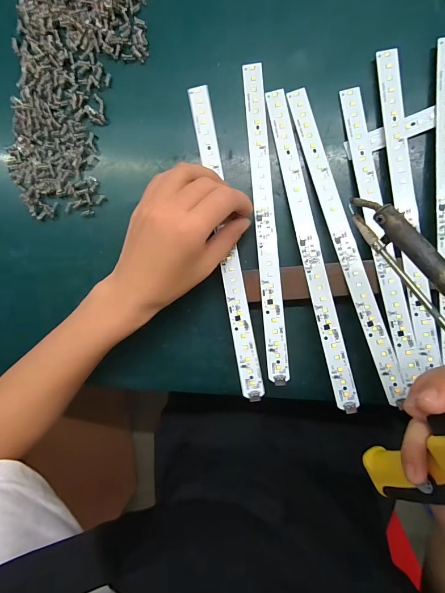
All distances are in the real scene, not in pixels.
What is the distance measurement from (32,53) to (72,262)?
0.20 m

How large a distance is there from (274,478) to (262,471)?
0.01 m

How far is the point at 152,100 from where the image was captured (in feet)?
0.99

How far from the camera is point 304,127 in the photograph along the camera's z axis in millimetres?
285

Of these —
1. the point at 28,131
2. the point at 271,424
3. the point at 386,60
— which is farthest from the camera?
the point at 271,424

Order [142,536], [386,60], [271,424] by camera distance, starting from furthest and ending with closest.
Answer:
[271,424] → [386,60] → [142,536]

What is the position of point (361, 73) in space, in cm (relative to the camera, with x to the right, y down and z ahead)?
(12.2, -19.6, 28.0)

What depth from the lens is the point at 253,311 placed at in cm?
27.6

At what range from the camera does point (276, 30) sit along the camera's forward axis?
0.29m

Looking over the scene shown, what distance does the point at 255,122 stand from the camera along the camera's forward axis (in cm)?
28.9

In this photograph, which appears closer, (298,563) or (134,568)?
(134,568)

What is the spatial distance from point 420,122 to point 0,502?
43.8 cm

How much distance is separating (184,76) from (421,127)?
0.711 ft

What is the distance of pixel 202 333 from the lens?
30.6 cm

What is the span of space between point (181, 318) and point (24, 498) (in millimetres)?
180

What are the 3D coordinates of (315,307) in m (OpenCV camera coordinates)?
(0.079, 0.009, 0.271)

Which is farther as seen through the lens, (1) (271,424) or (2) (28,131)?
(1) (271,424)

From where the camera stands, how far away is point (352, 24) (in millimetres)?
280

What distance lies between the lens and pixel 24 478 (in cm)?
24.8

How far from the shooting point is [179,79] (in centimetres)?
29.7

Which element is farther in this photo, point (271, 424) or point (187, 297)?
point (271, 424)

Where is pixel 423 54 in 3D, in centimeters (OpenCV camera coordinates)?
(17.3, -20.8, 27.4)

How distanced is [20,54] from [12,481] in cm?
38.0
